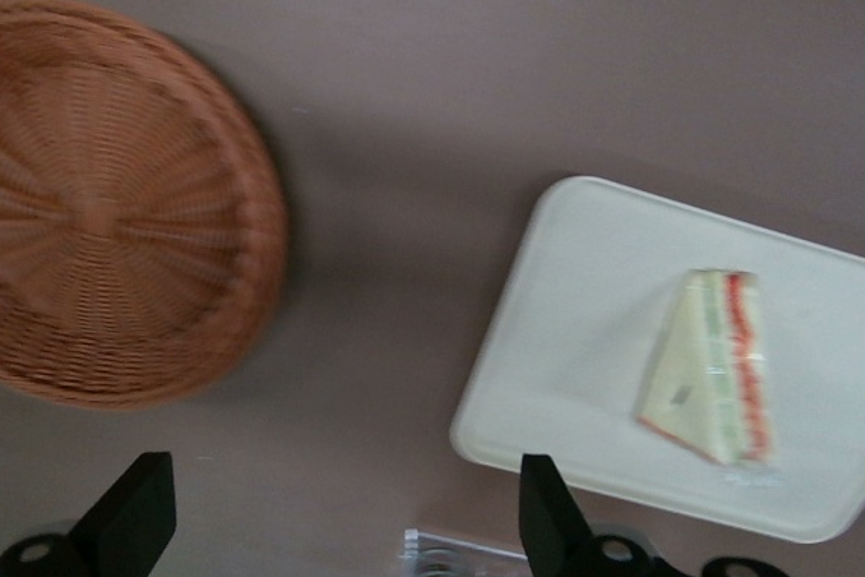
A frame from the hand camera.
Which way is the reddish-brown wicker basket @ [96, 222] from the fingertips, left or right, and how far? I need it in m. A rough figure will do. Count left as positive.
+0.21
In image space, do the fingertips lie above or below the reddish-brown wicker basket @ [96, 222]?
below
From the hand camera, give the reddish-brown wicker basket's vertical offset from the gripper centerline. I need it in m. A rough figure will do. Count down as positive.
-0.04
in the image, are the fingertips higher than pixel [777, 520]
yep
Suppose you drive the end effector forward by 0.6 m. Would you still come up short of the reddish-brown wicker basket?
nope
